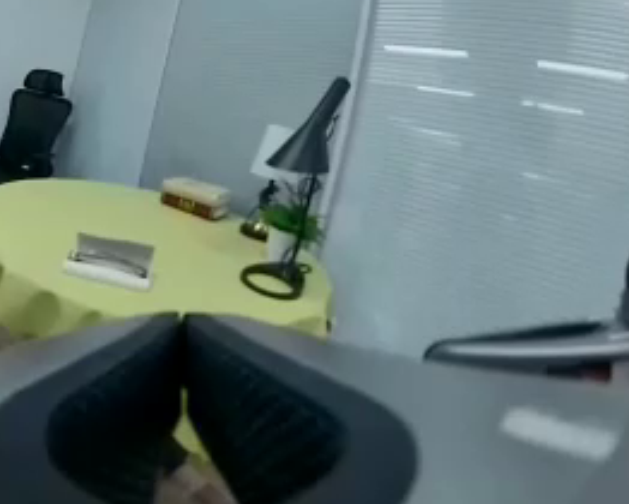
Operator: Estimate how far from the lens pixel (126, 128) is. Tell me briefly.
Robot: The depth is 188 cm.
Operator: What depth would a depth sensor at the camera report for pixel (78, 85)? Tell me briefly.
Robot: 210 cm, roughly.
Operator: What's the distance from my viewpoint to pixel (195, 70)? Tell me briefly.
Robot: Looks like 161 cm.
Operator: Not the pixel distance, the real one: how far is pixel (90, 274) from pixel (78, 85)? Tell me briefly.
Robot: Somewhere around 239 cm.
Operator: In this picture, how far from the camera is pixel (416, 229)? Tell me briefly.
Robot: Its depth is about 131 cm.
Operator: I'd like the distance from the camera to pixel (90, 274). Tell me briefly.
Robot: It's roughly 58 cm from the lens.
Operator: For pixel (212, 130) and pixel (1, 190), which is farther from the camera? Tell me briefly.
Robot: Pixel (212, 130), it's more distant.
